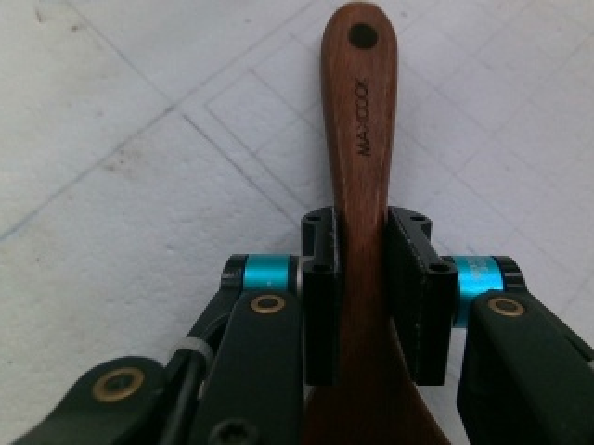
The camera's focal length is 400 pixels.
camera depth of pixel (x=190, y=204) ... 11.9 cm.
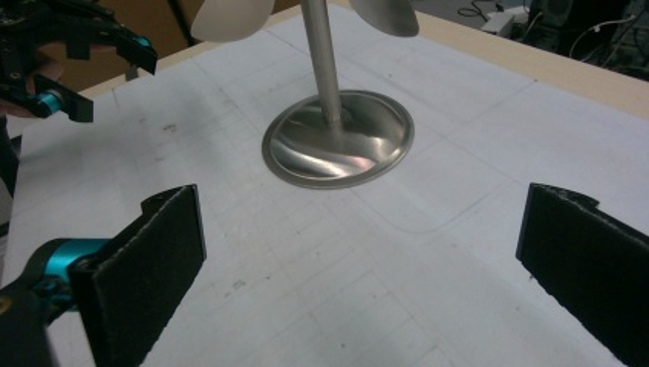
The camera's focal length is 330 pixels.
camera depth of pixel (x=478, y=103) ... 32.4 cm.
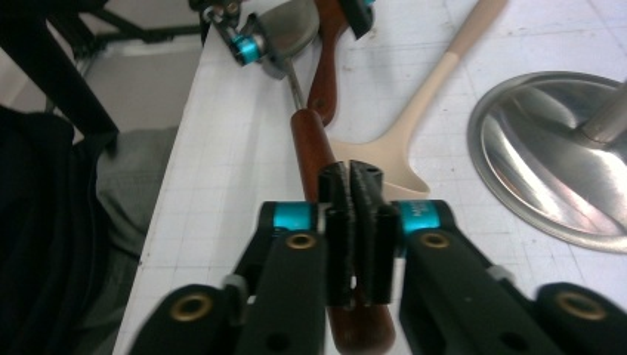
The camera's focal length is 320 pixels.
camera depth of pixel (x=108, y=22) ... 130.3 cm.
